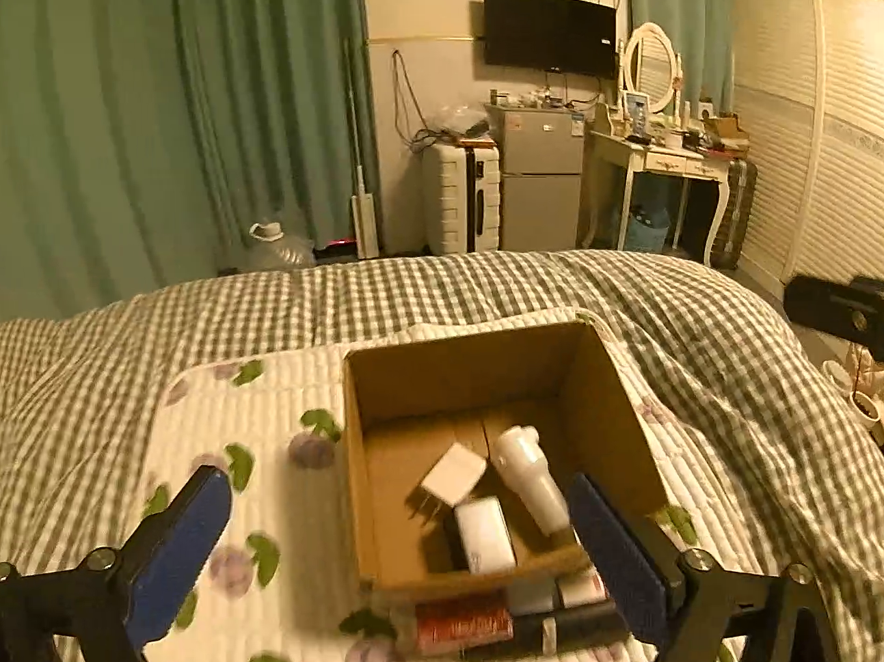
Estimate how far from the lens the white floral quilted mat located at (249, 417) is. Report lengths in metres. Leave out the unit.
0.421
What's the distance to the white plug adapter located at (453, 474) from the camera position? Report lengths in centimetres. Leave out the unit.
35.6
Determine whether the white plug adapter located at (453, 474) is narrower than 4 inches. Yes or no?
Yes
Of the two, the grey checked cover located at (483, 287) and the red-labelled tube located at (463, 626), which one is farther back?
grey checked cover
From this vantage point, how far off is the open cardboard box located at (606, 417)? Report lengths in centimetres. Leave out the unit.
32.8
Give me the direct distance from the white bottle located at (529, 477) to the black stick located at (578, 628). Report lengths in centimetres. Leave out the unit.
13.9
